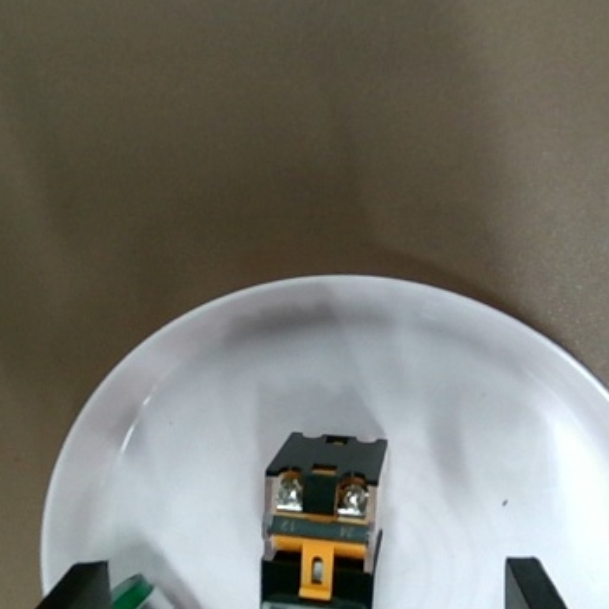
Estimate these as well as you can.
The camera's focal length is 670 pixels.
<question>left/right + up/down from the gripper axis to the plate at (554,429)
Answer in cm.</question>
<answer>6.7 right, 2.9 up</answer>
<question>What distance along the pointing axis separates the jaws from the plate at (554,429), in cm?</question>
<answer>2.4</answer>
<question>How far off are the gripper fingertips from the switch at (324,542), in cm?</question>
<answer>0.8</answer>
